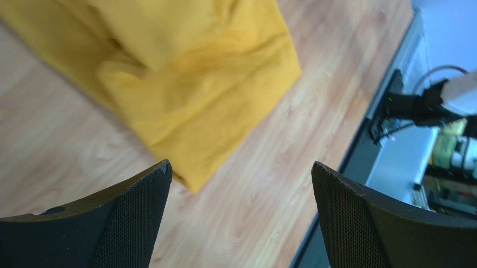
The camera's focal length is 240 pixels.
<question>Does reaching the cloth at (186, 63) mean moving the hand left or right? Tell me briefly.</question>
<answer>The answer is left.</answer>
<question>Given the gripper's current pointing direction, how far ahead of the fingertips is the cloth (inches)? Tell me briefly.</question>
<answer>That'd be 5 inches.</answer>
